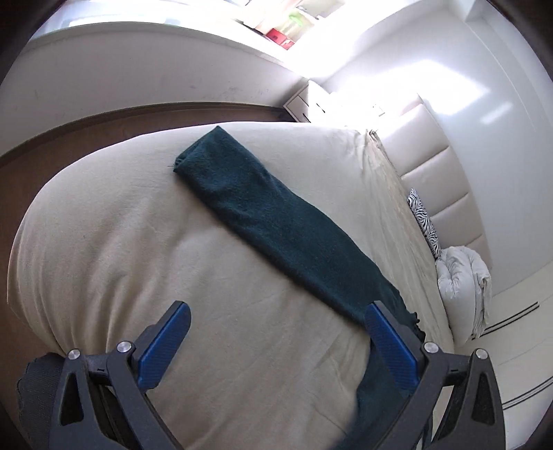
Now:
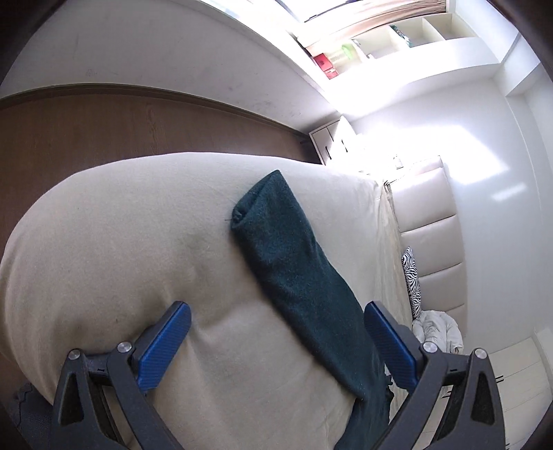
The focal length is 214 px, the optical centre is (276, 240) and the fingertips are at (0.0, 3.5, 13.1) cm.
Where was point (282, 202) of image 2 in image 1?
[223, 147]
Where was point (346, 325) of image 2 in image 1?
[328, 250]
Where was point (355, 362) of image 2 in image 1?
[351, 287]
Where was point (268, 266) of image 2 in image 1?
[212, 193]
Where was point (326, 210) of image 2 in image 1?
[286, 153]
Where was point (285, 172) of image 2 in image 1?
[230, 128]
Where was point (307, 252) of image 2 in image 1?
[259, 183]
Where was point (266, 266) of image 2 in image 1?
[210, 193]
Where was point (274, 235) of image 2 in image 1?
[219, 172]
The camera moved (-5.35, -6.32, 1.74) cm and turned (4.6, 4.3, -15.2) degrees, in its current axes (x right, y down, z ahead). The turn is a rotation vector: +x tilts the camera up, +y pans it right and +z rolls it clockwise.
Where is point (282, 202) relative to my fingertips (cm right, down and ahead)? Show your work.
Same point in image 1: (223, 147)
Lens distortion: small
Corrected for the turn = (223, 147) rotated by (-4.6, -4.3, 15.2) degrees = (232, 153)
Parallax in x = 232 - 282 = -50 px
Pixels from centre = 232 - 276 = -44 px
Depth = (focal length · move right - pixels from centre · move ahead) / parallax = (214 · (-5.35) - (-44) · 1.74) / (-50) = (-1144.9 - (-76.56)) / (-50) = -1068.34 / (-50) = 21.4 cm
Right of the camera = (x - centre x) · depth / focal length = (282 - 276) · 21.4 / 214 = 0.6 cm
Down from the camera = (y - centre y) · depth / focal length = (202 - 240) · 21.4 / 214 = -3.8 cm
Offset = (right, down, depth) - fingertips = (0.6, -3.8, 21.4) - (0.0, 3.5, 13.1) = (0.6, -7.3, 8.3) cm
Between the fingers? no
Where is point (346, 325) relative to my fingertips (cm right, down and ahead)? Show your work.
Same point in image 1: (328, 250)
Lens distortion: too large to triangulate
Estimated depth ≈ 25.8 cm
Right of the camera ≈ 9.3 cm
Down from the camera ≈ 11.3 cm
Offset = (right, down, depth) - fingertips = (9.3, 11.3, 25.8) - (0.0, 3.5, 13.1) = (9.3, 7.8, 12.7) cm
Between the fingers? no
